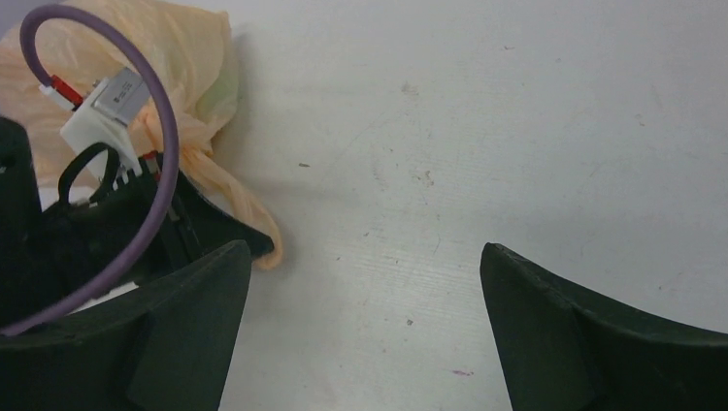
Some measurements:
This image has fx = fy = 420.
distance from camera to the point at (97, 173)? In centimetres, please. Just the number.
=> 28.5
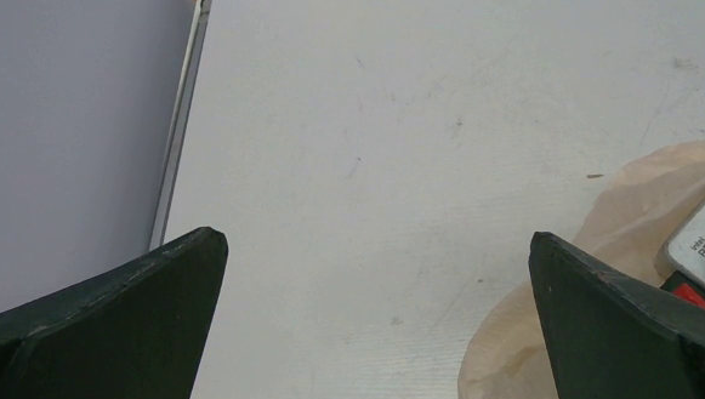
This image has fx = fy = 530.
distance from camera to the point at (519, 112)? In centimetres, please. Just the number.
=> 45.0
